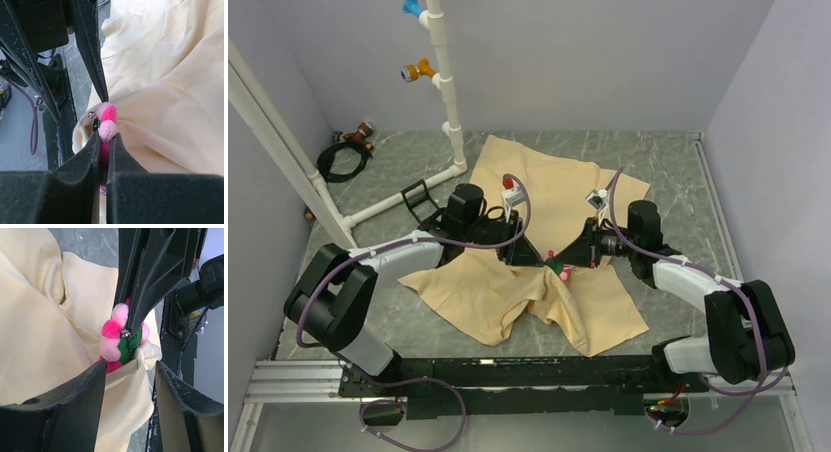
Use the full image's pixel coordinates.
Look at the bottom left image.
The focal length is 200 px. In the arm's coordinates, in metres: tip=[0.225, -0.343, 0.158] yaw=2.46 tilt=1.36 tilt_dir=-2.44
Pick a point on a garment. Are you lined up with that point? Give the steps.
Garment: pixel (11, 321)
Going straight down, the gripper lands at: (123, 367)
Offset right in the image: about -0.068 m
Offset up in the image: about 0.067 m
Image right, in the arm's axes = (cos(yaw), sin(yaw)) = (cos(2.46), sin(2.46)) = (-0.777, 0.630)
Image up, in the arm's axes = (-sin(yaw), cos(yaw)) = (-0.630, -0.777)
Move = offset right * image right + offset up * image up = -0.068 * (-0.777, 0.630) + 0.067 * (-0.630, -0.777) = (0.011, -0.095) m
Goal = tip + move = (0.225, -0.343) + (0.011, -0.095) = (0.236, -0.438) m
Length of the move = sqrt(0.011^2 + (-0.095)^2) = 0.096 m
Lined up (within 0.02 m)? 0.096 >= 0.02, so no
